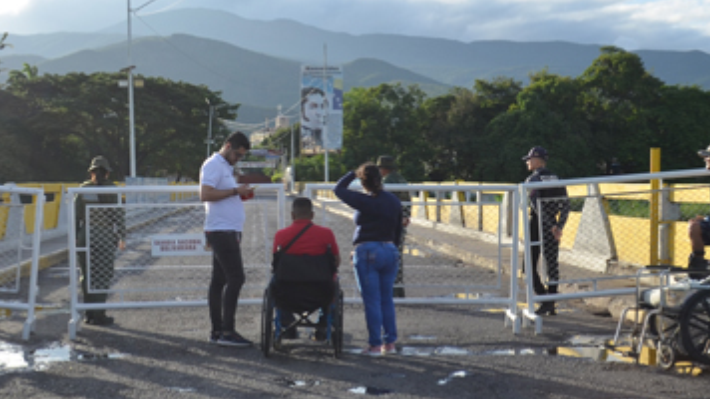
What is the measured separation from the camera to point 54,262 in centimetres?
1737

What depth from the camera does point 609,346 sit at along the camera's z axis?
28.3 ft

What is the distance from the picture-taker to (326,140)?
4565cm

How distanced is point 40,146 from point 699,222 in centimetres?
6681

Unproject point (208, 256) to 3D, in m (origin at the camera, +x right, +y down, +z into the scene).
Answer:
(-1.51, 0.59, 9.50)

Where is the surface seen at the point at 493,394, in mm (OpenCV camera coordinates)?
(943, 1337, 6462)

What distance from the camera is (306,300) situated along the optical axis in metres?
7.70

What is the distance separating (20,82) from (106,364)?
7020 centimetres

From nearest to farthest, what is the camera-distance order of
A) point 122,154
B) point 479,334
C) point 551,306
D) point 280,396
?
point 280,396 < point 479,334 < point 551,306 < point 122,154

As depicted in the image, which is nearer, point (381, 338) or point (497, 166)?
point (381, 338)

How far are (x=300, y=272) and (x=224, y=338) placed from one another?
1372 millimetres

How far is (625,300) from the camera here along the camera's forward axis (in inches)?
429

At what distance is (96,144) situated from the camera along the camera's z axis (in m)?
73.6

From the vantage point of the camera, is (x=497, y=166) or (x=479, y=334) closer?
(x=479, y=334)

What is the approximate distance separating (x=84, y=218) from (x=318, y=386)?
12.6 ft

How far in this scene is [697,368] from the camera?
7.63 metres

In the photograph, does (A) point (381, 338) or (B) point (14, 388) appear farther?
(A) point (381, 338)

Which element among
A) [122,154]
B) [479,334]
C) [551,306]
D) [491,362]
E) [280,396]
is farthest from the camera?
[122,154]

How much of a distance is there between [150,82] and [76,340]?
72.7m

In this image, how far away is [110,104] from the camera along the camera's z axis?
7436 cm

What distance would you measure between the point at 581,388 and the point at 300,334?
9.97 ft

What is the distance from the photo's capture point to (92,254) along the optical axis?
9306 mm

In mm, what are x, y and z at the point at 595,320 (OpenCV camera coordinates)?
(2648, 1345, 10560)
